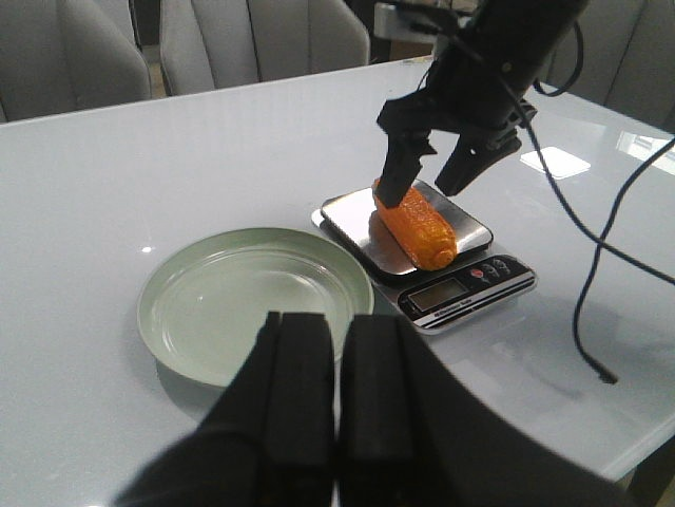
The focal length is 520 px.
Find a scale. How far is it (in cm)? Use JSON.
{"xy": [481, 279], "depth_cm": 48.0}
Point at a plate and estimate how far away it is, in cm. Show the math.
Location: (205, 303)
Edge pixels: (139, 329), (366, 276)
Span in pixels = √((366 − 139)² + (329 − 276)²) = 233 px
Physical span ≈ 19.5 cm
Distance from the camera = focal length × physical span / span in pixels = 520 × 19.5 / 233 = 43.5 cm
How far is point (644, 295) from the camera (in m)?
0.509
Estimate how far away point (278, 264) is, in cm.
50.9
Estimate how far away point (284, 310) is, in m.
0.460
